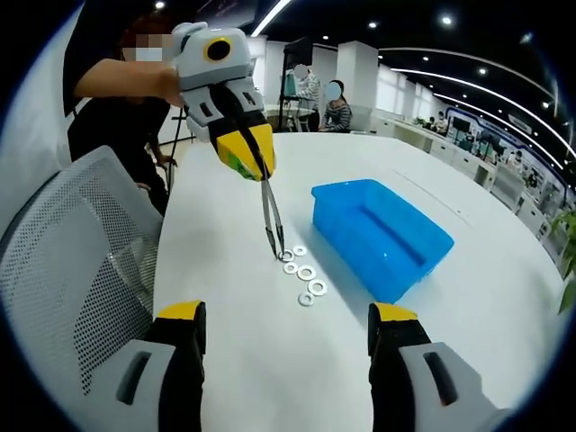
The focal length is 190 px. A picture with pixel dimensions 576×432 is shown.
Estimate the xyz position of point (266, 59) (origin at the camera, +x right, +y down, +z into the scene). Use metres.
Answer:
(-0.505, -3.565, 3.109)

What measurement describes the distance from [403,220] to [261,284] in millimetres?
207

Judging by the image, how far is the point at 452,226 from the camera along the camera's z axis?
0.907 feet

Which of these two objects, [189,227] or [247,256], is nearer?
[247,256]

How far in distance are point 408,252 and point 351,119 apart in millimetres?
2392

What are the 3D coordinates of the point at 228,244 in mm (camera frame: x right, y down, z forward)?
(-75, 30, 222)

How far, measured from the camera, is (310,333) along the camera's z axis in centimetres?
14.1

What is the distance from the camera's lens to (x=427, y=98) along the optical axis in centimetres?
401.0

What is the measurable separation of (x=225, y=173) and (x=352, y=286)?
1.110 ft

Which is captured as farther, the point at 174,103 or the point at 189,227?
the point at 189,227

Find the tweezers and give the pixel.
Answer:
[271, 211]

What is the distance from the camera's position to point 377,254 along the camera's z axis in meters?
0.15

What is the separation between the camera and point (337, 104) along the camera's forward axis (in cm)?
190.9

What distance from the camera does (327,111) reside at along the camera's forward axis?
203.9cm

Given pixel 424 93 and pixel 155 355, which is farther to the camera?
pixel 424 93

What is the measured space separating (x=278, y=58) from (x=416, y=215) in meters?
4.68

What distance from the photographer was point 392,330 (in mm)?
91

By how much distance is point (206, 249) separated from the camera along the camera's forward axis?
21.2cm
